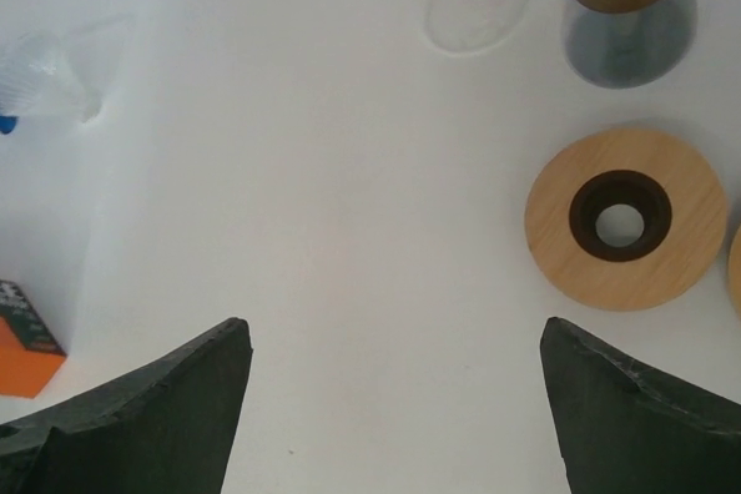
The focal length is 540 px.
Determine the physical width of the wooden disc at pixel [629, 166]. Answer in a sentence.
Width-wise, the wooden disc at pixel [629, 166] comes in at 11.9 cm.

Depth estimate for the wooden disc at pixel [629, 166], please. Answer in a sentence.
From where the picture was taken, the wooden disc at pixel [629, 166] is about 34.5 cm away.

